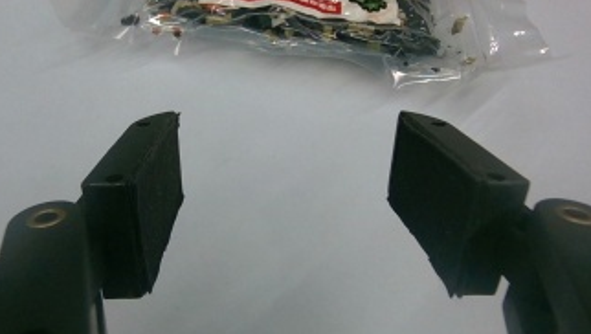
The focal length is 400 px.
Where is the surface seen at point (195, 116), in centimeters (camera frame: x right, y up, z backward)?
(-5.1, 2.6, -20.0)

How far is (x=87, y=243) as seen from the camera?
0.213 feet

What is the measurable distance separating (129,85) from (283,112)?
0.273 feet

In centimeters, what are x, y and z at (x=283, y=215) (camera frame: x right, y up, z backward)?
(-0.6, -2.1, -17.7)

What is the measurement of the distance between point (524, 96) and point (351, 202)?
0.14m

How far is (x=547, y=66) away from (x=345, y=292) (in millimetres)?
209

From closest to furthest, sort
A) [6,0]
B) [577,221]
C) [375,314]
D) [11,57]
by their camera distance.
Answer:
[577,221] < [375,314] < [11,57] < [6,0]

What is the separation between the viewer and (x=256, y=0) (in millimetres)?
231

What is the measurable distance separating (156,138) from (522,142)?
20.5 cm

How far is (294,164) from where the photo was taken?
0.634ft

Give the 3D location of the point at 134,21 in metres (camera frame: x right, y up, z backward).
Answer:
(-0.089, 0.081, -0.211)

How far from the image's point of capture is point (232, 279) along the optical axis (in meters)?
0.16

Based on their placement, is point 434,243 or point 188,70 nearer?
point 434,243

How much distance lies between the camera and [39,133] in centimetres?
18.0

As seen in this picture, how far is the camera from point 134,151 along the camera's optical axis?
8.3 cm

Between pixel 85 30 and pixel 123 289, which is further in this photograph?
pixel 85 30

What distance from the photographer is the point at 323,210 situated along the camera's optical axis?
182 millimetres

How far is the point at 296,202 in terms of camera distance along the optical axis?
18.1cm

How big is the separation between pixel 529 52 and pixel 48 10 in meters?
0.28

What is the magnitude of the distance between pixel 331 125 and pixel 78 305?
170 mm

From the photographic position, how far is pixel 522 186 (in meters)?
0.08

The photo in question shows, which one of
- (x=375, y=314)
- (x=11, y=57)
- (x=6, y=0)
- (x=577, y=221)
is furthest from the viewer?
(x=6, y=0)

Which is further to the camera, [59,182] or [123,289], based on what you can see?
[59,182]
